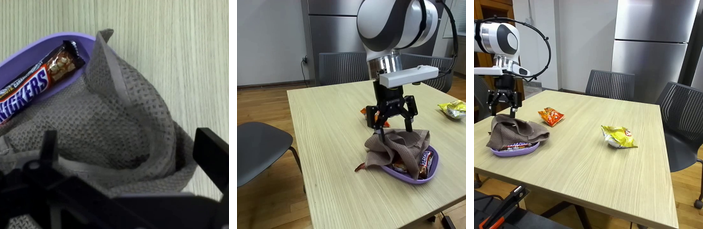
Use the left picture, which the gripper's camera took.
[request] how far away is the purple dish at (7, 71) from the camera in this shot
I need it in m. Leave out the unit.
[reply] 0.249
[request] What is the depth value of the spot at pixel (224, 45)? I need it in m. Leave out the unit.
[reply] 0.290
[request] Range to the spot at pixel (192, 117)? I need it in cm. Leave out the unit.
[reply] 28.4
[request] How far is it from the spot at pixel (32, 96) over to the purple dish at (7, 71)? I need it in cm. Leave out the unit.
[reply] 4.2
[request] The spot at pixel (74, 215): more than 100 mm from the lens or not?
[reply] no
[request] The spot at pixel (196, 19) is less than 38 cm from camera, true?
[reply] yes
